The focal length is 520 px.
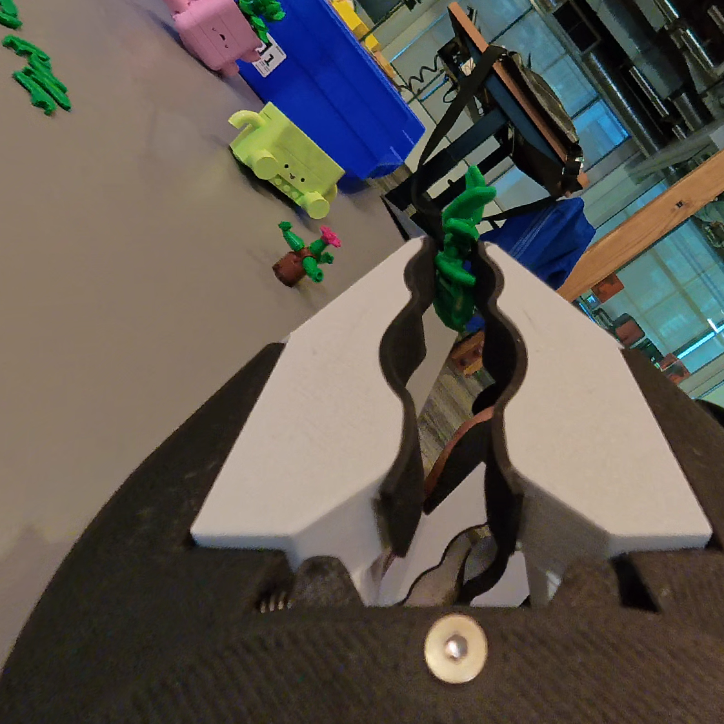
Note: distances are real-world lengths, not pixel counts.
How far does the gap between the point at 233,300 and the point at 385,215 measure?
42.2 cm

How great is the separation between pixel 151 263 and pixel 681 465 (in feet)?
0.66

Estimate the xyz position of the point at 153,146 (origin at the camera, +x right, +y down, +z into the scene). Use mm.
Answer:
(-102, -111, 276)

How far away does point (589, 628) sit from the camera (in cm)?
5.2

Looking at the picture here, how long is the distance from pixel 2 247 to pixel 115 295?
33 mm

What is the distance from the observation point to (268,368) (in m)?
0.10

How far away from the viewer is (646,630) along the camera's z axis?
51mm

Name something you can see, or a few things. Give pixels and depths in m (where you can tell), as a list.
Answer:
- lime-green pot [283,164]: 0.349 m
- green leafy plant assembly [458,265]: 0.134 m
- blue bin [282,30]

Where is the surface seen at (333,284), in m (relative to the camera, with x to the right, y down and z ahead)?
(-0.016, -0.055, 0.356)

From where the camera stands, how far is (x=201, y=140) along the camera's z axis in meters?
0.33

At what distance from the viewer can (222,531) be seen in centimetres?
7.2

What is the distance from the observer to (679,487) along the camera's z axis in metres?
0.07

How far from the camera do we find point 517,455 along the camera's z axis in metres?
0.07

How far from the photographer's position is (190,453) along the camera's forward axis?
0.08 metres
